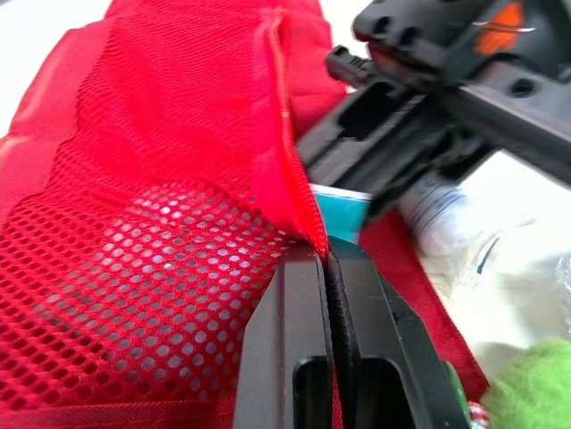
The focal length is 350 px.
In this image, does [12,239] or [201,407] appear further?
[12,239]

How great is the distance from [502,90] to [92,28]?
0.216m

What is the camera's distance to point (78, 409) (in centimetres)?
7.7

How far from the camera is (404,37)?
0.097 meters

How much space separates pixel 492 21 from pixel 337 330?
0.085 meters

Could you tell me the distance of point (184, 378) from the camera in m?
0.083

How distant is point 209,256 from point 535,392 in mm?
102

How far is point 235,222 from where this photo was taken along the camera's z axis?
112mm

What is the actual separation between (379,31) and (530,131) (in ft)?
0.170

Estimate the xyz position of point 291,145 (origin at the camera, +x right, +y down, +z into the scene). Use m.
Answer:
(0.001, -0.022, 0.108)

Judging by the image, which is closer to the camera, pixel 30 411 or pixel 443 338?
pixel 30 411

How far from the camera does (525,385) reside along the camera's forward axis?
0.101m

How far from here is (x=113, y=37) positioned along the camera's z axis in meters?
0.190

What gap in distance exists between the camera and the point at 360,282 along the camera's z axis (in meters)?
0.069

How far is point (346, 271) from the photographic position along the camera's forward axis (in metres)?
0.072

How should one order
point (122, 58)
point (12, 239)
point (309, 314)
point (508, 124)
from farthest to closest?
point (122, 58) > point (12, 239) > point (508, 124) > point (309, 314)

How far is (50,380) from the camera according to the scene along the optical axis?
3.22 inches

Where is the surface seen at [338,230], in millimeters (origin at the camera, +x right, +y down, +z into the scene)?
(15, 4, 103)

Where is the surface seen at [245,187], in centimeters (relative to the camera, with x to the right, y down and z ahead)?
(-1.4, -1.0, 12.2)

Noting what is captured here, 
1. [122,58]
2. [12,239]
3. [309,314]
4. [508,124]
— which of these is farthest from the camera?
[122,58]

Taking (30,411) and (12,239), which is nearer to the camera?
(30,411)

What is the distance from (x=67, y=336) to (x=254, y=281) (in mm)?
50

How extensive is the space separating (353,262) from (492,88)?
60 millimetres
